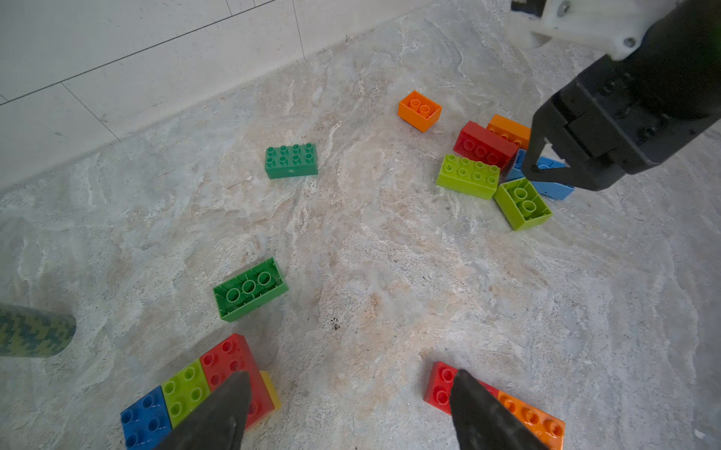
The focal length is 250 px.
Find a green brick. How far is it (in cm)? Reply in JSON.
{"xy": [469, 177], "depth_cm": 28.1}
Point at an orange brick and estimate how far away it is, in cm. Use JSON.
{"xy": [419, 111], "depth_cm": 33.3}
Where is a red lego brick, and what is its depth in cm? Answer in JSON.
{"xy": [481, 146], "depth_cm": 28.9}
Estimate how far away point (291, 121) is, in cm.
36.3
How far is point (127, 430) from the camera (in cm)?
18.1
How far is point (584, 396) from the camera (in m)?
0.204
